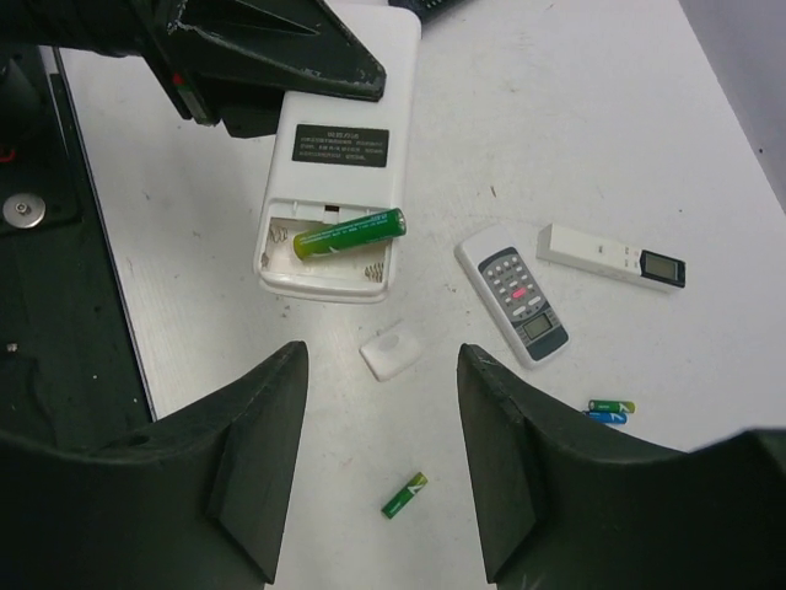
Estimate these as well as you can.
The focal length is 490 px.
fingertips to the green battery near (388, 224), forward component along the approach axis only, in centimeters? 4.9 cm
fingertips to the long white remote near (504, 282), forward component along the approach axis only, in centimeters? 21.0 cm
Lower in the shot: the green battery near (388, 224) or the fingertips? the fingertips
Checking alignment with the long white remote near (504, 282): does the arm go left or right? right
